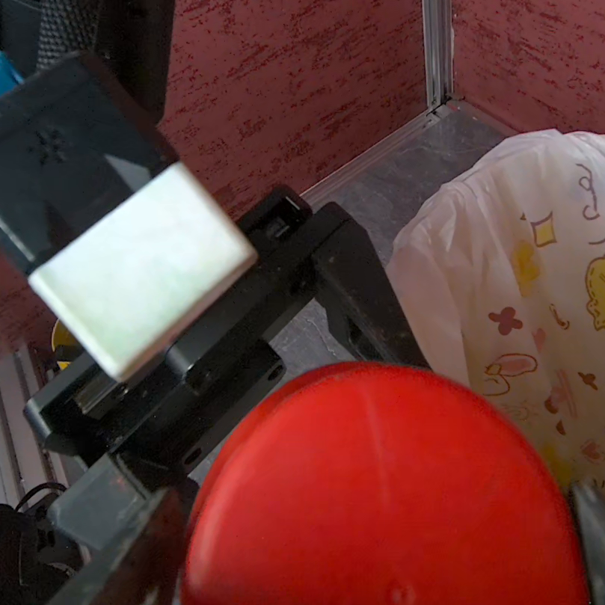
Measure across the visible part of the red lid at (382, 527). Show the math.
Real span ≈ 5.6 cm
Opposite edges: (192, 527), (573, 527)
Span in pixels = 573 - 192 = 381 px
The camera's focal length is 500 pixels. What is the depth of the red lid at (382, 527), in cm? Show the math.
Depth = focal length · real span / span in pixels = 500 · 5.6 / 381 = 7.3 cm
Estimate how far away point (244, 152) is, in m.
0.72
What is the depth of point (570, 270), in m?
0.35
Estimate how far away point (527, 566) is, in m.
0.07
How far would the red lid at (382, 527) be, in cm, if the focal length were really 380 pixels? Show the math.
Depth = focal length · real span / span in pixels = 380 · 5.6 / 381 = 5.6 cm
